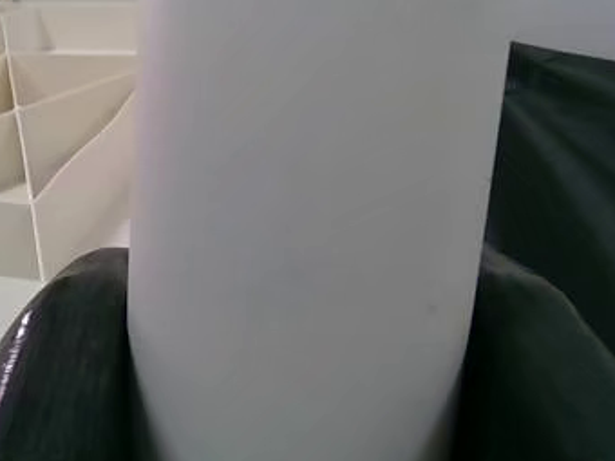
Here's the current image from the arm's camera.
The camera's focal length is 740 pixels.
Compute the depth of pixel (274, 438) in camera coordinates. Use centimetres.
Roughly 6.4 cm

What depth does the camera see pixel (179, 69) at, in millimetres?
Roughly 61 mm

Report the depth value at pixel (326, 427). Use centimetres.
Roughly 6.5 cm

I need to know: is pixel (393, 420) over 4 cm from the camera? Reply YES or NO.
YES

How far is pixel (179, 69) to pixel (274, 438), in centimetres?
Roughly 3.3 cm

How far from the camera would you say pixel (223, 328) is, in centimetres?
Roughly 6.3 cm

